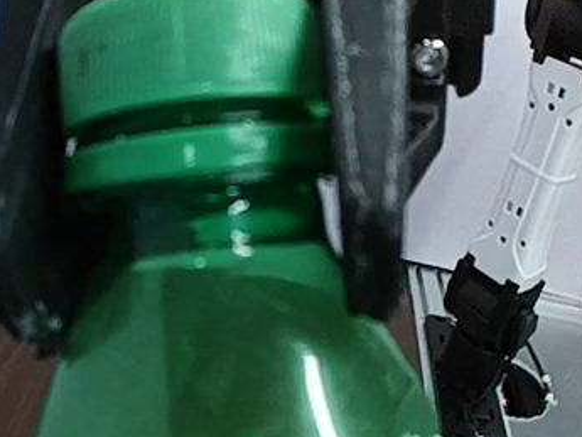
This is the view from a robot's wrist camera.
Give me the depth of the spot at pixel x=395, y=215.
0.04 m
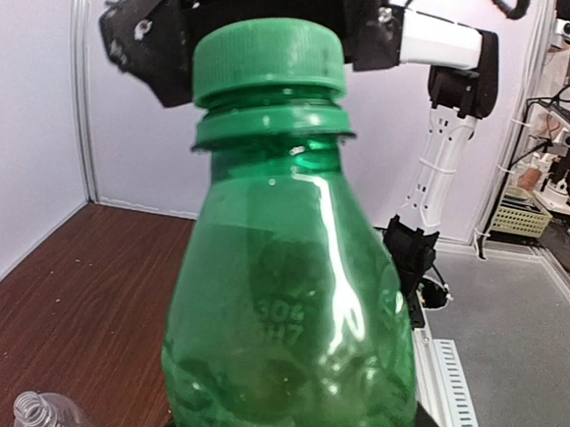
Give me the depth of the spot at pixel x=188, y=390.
0.05 m
